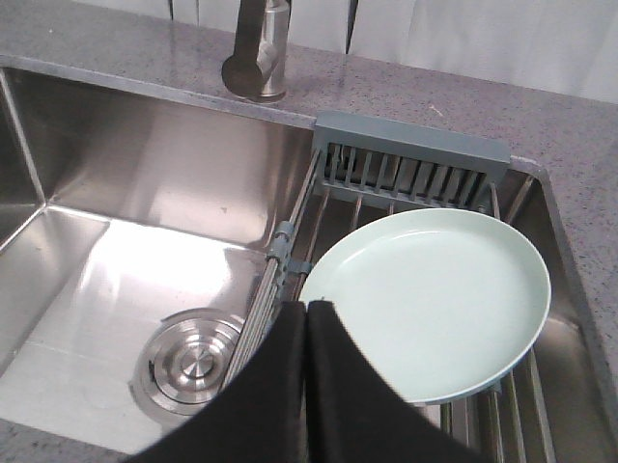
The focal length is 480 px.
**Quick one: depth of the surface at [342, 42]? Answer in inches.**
24.4 inches

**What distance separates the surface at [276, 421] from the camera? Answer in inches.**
2.7 inches

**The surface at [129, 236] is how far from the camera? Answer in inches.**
24.5 inches

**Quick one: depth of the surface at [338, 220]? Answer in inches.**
21.2 inches

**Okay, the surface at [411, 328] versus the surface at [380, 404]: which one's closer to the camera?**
the surface at [380, 404]

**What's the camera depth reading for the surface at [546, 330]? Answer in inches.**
14.2 inches

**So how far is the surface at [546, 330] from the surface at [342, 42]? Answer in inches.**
16.7 inches

